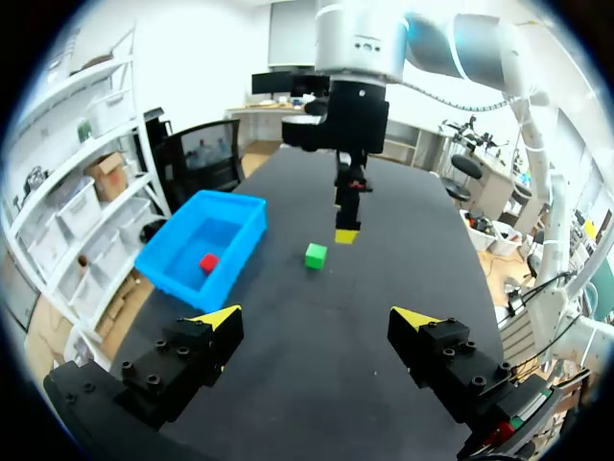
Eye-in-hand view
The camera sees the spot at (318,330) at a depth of twenty-seven centimetres.
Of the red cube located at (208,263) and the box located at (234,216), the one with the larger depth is the box.
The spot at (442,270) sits thirty-seven centimetres from the camera.
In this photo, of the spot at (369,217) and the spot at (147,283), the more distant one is the spot at (147,283).
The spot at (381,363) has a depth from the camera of twenty-three centimetres.
